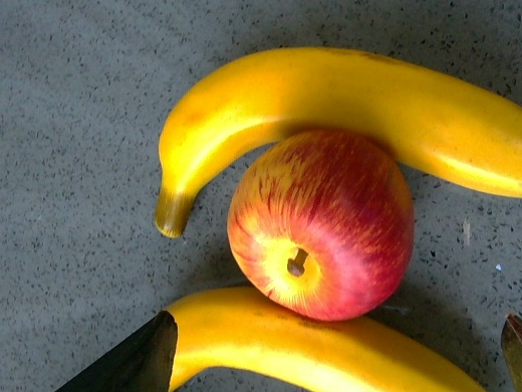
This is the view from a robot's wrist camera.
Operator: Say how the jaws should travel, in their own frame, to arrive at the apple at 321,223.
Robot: left: 0.1 centimeters; up: 0.9 centimeters; forward: 3.9 centimeters
